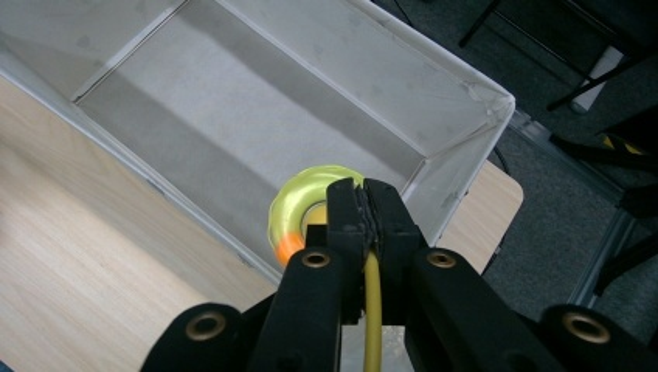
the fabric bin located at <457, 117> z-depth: 15.7 inches
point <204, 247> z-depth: 17.8 inches
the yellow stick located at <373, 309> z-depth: 2.9 inches
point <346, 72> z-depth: 18.9 inches
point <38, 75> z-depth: 16.1 inches
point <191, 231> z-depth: 17.9 inches
